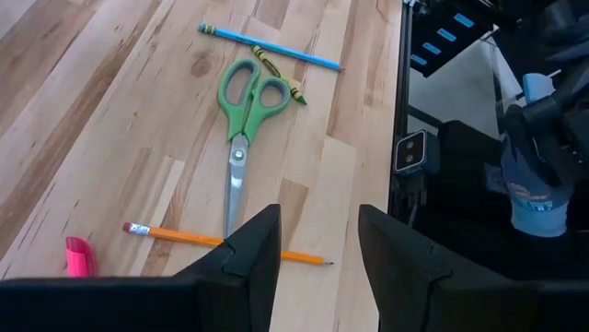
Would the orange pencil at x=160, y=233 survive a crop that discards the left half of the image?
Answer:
no
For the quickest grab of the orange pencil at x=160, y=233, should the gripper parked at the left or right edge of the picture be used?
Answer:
left
